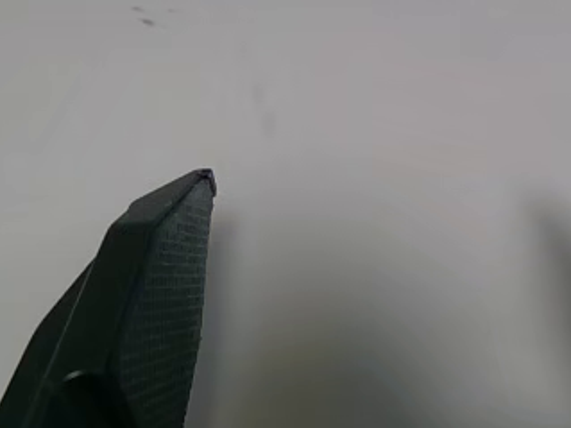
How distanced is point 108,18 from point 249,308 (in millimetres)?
130

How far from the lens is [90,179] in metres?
0.197

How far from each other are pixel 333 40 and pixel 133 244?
0.145m

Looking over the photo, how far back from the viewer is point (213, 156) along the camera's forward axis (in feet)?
0.658

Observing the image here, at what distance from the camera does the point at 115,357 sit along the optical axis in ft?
0.287

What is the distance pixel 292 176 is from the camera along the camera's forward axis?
19.4cm

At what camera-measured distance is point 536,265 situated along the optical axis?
0.169 m

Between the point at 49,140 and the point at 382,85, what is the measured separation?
99 millimetres

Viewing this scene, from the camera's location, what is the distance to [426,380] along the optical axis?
0.505 ft

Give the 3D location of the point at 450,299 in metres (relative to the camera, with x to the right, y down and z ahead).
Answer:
(0.039, 0.020, 0.166)

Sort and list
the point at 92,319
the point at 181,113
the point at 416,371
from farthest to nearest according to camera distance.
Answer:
the point at 181,113, the point at 416,371, the point at 92,319

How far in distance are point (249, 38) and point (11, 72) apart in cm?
7.5

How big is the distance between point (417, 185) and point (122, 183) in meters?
0.080

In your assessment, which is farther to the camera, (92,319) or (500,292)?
(500,292)

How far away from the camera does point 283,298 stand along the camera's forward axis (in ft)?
0.556

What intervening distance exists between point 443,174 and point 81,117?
107mm

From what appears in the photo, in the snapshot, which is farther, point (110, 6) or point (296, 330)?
point (110, 6)

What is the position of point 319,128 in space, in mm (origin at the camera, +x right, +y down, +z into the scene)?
(10, -25, 205)

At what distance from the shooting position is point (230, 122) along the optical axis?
8.25 inches

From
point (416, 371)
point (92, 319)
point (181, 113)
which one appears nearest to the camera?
point (92, 319)

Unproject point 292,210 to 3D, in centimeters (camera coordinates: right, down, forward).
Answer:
(0.2, -0.1, 18.7)

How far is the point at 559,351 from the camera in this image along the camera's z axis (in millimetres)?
154

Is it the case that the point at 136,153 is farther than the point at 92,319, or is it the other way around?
the point at 136,153
